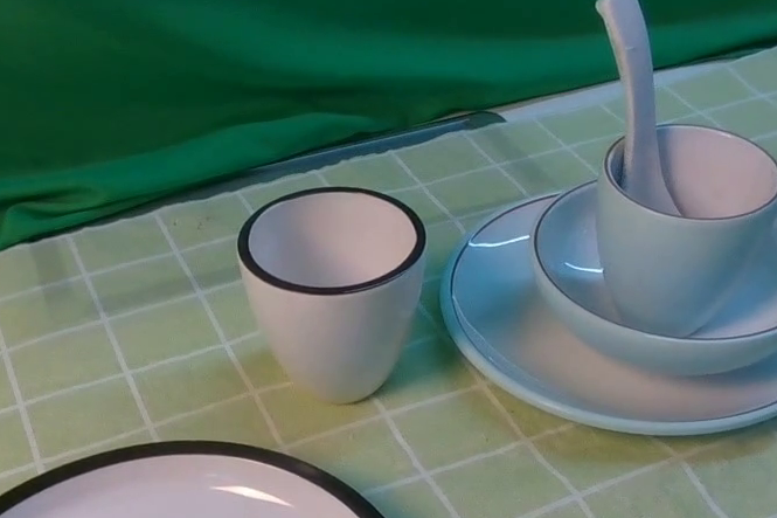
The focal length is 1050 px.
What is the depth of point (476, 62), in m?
0.624
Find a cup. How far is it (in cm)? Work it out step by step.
Pixel: (331, 246)
Edge pixels: (331, 187), (331, 401)
Size in pixels = 401 - 187 = 214 px
Real size ≈ 9.1 cm
Depth = focal length * real size / size in pixels = 1050 * 9.1 / 214 = 44.6 cm
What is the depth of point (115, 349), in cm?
49.3
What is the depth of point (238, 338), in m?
0.497
